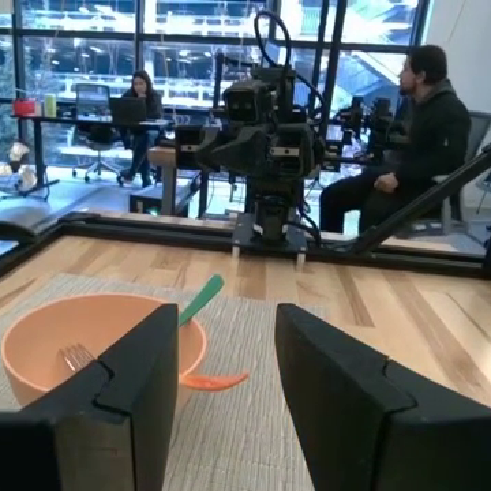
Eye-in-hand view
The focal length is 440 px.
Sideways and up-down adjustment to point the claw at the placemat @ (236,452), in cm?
Right 2.4 centimeters / down 19.5 centimeters
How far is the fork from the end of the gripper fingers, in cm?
29.0 centimeters
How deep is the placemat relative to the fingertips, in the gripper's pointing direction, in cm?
15.8 centimeters
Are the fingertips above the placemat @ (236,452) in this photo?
Yes
